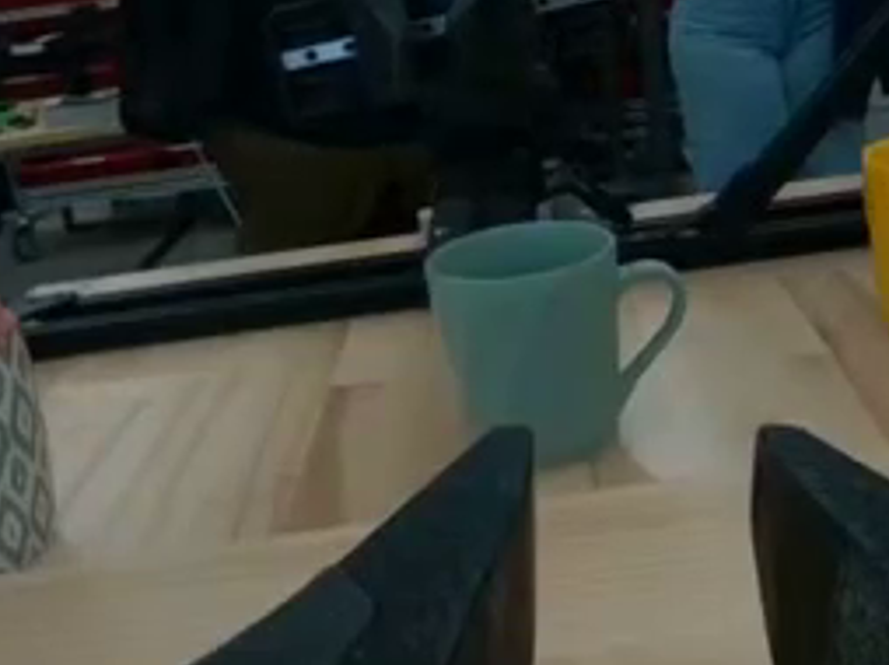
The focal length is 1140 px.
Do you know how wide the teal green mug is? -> Roughly 0.118 meters
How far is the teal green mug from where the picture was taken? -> Roughly 0.510 meters
